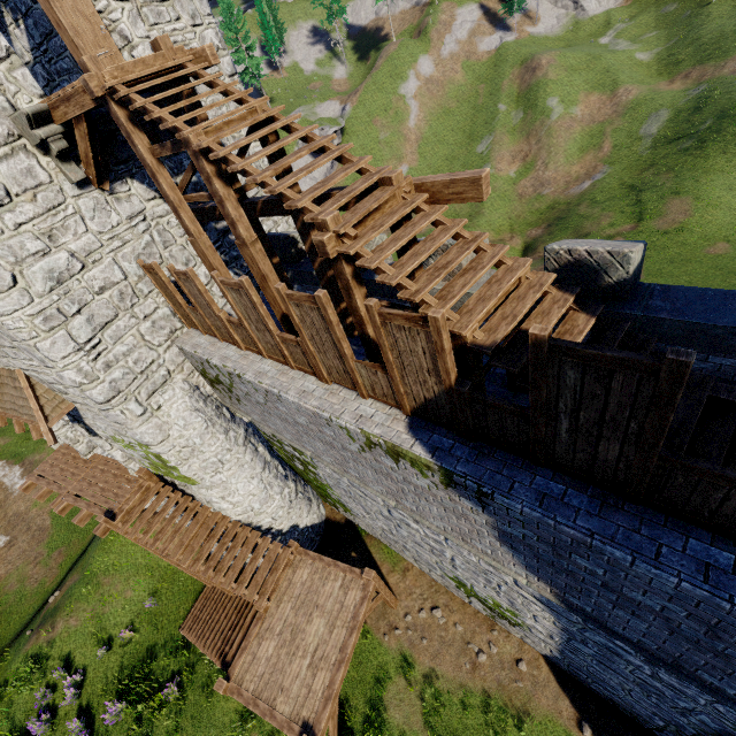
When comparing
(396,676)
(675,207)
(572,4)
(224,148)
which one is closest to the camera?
(224,148)

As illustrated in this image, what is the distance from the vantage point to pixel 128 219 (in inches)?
361

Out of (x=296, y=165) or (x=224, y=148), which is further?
(x=296, y=165)

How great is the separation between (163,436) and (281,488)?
15.1ft

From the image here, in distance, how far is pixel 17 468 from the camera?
25.3m

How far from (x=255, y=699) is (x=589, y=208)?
47.2 m

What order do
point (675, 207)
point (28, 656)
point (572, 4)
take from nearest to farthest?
point (28, 656) → point (675, 207) → point (572, 4)

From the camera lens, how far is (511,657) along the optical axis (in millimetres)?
11195

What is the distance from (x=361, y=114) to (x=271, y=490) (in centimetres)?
6041

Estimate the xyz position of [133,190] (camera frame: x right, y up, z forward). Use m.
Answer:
(-5.88, 4.47, 9.25)

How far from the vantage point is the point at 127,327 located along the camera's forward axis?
9.32m

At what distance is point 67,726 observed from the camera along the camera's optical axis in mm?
12922

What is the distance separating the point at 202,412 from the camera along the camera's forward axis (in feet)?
35.4

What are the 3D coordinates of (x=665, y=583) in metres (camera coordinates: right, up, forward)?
(2.97, -2.15, 3.68)

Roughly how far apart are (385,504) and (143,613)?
13.3 metres

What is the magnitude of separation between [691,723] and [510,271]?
31.9 ft

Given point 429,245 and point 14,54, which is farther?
point 14,54

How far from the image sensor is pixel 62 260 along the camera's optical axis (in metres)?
8.05

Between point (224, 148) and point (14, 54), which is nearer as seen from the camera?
point (224, 148)

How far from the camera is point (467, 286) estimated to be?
16.3 ft

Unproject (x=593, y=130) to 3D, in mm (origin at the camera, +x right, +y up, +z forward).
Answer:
(27594, 28999, 44938)

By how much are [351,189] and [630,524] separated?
567cm

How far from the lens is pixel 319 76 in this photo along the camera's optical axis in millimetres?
64125
